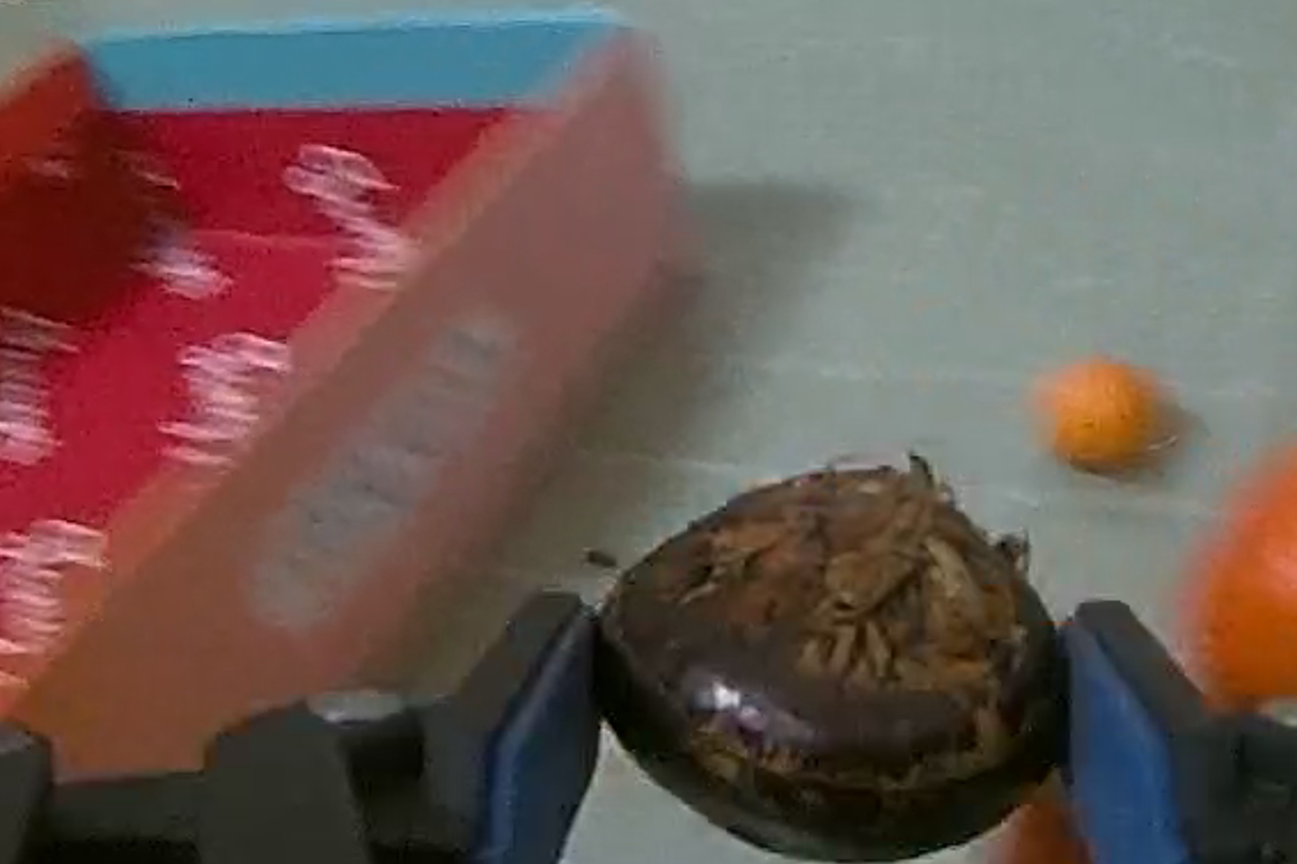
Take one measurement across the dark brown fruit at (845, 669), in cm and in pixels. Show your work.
True span ≈ 3.4 cm
Edges: (624, 743), (1040, 605)
Apparent span = √((1040 − 624)² + (743 − 605)²) = 438 px
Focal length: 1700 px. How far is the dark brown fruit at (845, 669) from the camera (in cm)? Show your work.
Distance = focal length × true span ÷ apparent span = 1700 × 3.4 ÷ 438 = 13.2 cm
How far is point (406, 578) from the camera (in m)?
0.276
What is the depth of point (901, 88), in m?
0.436
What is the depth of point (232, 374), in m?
0.363
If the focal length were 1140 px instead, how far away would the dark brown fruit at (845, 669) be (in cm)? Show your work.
Distance = focal length × true span ÷ apparent span = 1140 × 3.4 ÷ 438 = 8.8 cm
